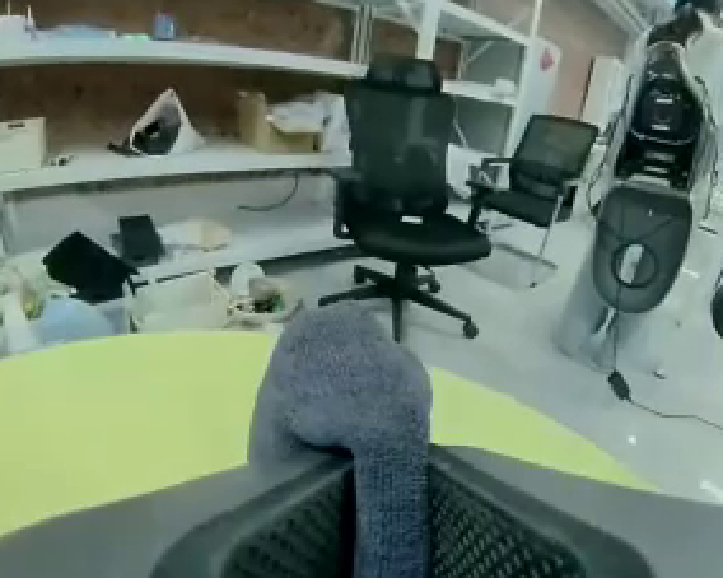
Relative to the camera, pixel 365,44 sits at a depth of 2.3 m.
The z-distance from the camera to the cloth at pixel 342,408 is 0.1 m.
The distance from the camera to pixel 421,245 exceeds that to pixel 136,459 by 1.2 m.
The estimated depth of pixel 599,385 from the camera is 1.5 m.
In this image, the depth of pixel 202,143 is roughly 1.7 m.
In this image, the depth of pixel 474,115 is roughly 2.9 m.
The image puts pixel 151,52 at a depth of 1.2 m.
